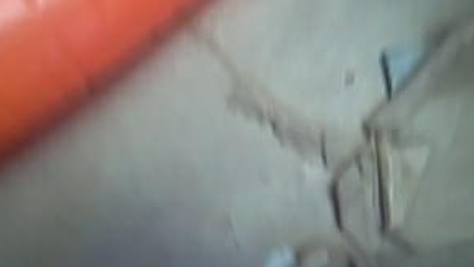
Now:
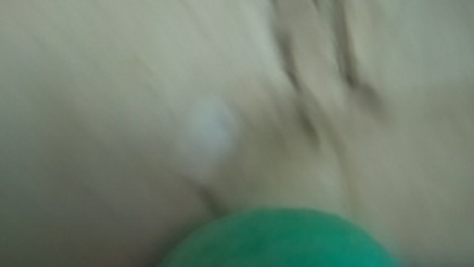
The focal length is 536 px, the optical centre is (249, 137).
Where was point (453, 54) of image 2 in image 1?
[472, 216]
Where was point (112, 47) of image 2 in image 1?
[208, 210]
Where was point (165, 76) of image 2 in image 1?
[247, 233]
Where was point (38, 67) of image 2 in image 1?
[152, 224]
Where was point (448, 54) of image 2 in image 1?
[468, 216]
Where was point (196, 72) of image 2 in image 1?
[271, 229]
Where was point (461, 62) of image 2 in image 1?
out of view
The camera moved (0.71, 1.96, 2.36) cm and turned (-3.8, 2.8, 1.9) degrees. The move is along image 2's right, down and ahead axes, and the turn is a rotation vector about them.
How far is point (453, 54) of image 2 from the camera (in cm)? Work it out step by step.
Match in image 1: (472, 216)
Lens distortion: small
Corrected for the turn = (472, 216) rotated by (3.8, -2.8, -1.9) degrees = (442, 172)
Shift in y = 172 - 54 = 118 px
Pixels from centre = 172 - 137 = 35 px
Depth = (focal length * move down - pixels from centre * move ahead) / shift = (536 * 1.96 - 35 * 2.36) / 118 = (1050.56 - 82.6) / 118 = 967.96 / 118 = 8.2 cm
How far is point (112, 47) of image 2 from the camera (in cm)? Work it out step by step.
Match in image 1: (208, 210)
Lens distortion: small
Corrected for the turn = (208, 210) rotated by (3.8, -2.8, -1.9) degrees = (184, 176)
Shift in y = 176 - 47 = 129 px
Pixels from centre = 176 - 137 = 39 px
Depth = (focal length * move down - pixels from centre * move ahead) / shift = (536 * 1.96 - 39 * 2.36) / 129 = (1050.56 - 92.04) / 129 = 958.52 / 129 = 7.4 cm
